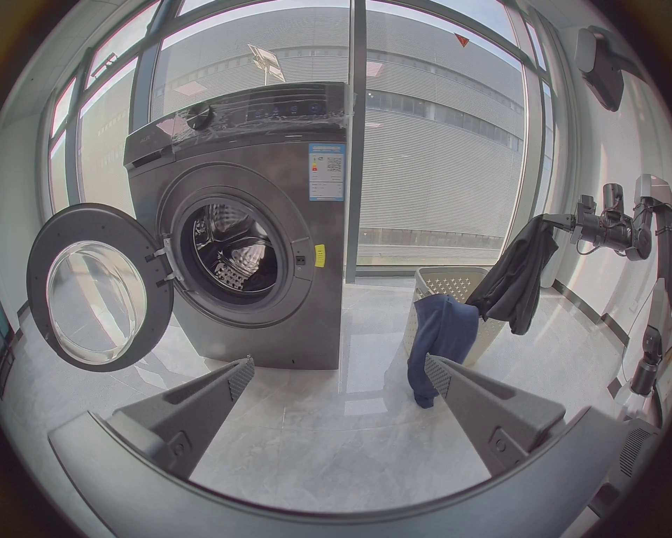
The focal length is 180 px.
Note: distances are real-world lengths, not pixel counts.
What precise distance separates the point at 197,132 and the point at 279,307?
461 millimetres

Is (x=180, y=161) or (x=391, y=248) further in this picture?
(x=391, y=248)

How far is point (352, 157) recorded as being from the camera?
0.850m

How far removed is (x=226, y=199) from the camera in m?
0.341

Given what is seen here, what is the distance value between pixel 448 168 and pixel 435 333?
44.86 inches

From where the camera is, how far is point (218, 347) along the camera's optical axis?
1.878 ft

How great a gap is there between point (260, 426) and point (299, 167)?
72.3 centimetres

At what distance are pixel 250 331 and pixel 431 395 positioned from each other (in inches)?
24.99

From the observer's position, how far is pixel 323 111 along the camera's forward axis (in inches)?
10.27

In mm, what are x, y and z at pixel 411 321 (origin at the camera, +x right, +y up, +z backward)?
(302, -210, -670)

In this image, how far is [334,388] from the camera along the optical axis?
57.9cm

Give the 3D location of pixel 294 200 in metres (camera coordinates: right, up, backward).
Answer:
(-0.081, 0.137, -0.347)

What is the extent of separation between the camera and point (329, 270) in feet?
1.391

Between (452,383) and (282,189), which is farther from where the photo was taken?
(282,189)

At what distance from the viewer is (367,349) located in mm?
736

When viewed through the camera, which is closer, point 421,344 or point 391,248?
point 421,344

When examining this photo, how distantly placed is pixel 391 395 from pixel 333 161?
0.722m

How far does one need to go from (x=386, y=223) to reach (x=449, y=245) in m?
0.583

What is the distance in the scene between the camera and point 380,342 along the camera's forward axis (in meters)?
0.773

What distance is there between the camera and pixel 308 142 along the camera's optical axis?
0.294 meters

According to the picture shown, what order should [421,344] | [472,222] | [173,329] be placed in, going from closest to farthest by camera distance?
[421,344], [173,329], [472,222]

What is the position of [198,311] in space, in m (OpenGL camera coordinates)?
(-0.434, -0.137, -0.486)

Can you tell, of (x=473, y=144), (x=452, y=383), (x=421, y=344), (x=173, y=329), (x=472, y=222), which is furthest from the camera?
(x=472, y=222)
